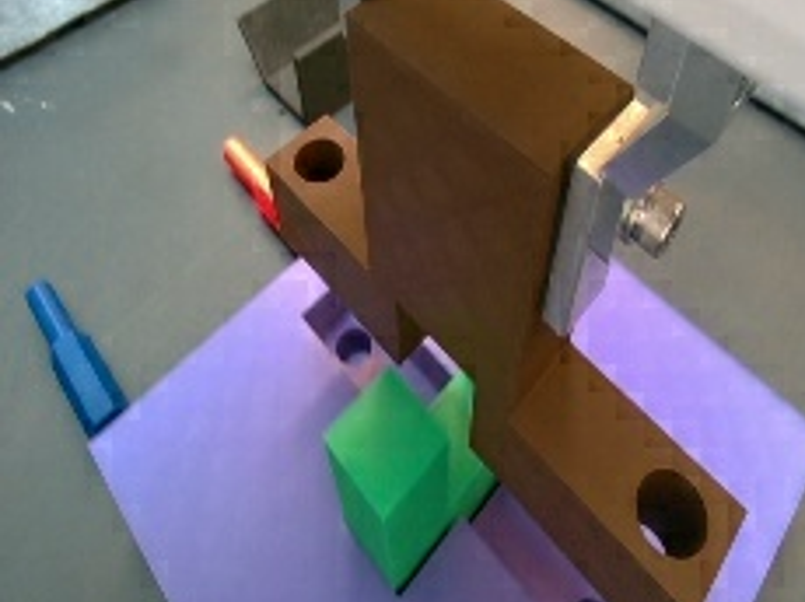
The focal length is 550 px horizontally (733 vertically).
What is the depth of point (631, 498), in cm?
15.6
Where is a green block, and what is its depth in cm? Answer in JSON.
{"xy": [386, 453], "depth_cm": 17.7}
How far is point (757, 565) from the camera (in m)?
0.21
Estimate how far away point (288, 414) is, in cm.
24.3
